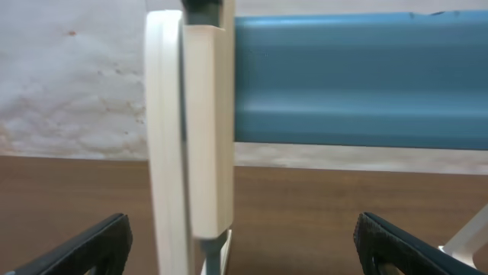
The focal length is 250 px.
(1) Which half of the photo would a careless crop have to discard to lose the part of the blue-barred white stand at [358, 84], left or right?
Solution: right
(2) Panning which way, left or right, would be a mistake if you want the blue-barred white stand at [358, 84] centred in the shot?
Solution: left
